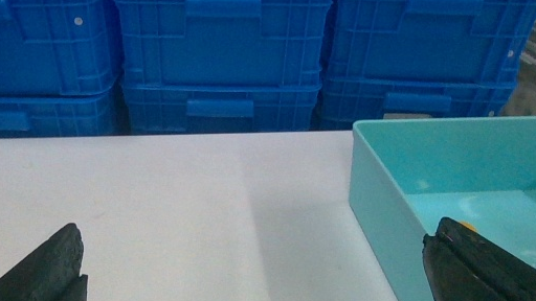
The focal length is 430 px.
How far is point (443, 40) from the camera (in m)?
0.651
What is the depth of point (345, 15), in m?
0.641
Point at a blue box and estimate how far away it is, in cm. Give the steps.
Location: (235, 31)
Opposite edges: (120, 15), (326, 15)
Span in the image = 326 − 120 = 206 px
True span ≈ 29.1 cm
Depth = focal length × true span ÷ span in the image = 430 × 29.1 ÷ 206 = 60.7 cm
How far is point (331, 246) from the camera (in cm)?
43.8
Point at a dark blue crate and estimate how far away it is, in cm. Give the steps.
Location: (166, 110)
Opposite edges: (129, 109), (312, 110)
Span in the image = √((312 − 129)² + (110 − 109)²) = 183 px
True span ≈ 29.3 cm
Depth = focal length × true span ÷ span in the image = 430 × 29.3 ÷ 183 = 68.8 cm
